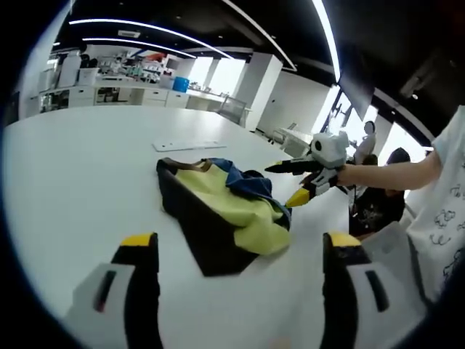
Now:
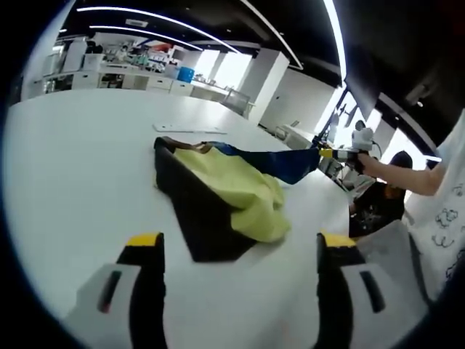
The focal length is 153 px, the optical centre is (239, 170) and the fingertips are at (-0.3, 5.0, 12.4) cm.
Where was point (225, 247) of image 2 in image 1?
[230, 262]
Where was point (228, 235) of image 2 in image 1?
[232, 251]
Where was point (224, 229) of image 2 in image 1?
[229, 246]
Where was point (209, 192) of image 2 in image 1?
[212, 213]
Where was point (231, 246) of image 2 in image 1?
[235, 261]
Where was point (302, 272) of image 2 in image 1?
[305, 281]
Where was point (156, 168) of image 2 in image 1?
[161, 192]
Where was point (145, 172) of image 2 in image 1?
[150, 196]
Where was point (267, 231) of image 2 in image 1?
[268, 245]
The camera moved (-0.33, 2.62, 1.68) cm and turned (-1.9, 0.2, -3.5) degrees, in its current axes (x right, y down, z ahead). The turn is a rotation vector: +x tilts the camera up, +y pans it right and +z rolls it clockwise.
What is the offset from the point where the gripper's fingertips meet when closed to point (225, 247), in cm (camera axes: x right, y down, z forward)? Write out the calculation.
Same point in image 1: (230, 262)
Lens distortion: too large to triangulate
Estimated depth ≈ 18.3 cm
Right of the camera ≈ -1.8 cm
Down from the camera ≈ 10.2 cm
From the fingertips = (right, down, depth) - fingertips = (-1.8, 10.2, 18.3) - (-0.3, 5.0, 12.4) = (-1.5, 5.2, 5.9) cm
Would closing now pinch that exact spot? no
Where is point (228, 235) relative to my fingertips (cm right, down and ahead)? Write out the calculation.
Same point in image 1: (232, 251)
Lens distortion: small
Without the rotation = (232, 251) rotated by (1.9, -0.2, 3.5) degrees = (227, 244)
Disparity in y = 244 - 235 = 9 px, too small to triangulate
Estimated depth ≈ 19.6 cm
Right of the camera ≈ -1.5 cm
Down from the camera ≈ 9.0 cm
From the fingertips = (right, down, depth) - fingertips = (-1.5, 9.0, 19.6) - (-0.3, 5.0, 12.4) = (-1.2, 4.0, 7.2) cm
Would closing now pinch that exact spot? no
